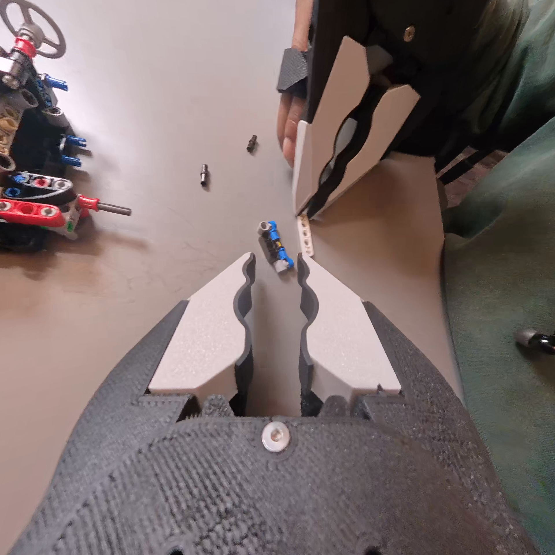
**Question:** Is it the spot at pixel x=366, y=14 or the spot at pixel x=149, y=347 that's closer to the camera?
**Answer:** The spot at pixel x=149, y=347.

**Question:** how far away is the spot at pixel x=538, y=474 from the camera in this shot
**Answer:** Approximately 14.7 cm.

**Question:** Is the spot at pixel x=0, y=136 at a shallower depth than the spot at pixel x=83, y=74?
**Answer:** Yes.

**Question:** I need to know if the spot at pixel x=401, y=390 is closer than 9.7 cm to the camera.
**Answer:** Yes.

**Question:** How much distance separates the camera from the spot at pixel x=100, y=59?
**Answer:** Approximately 17.4 cm.

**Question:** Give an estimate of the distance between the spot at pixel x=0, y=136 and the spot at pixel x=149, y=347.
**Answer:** Approximately 12.8 cm.

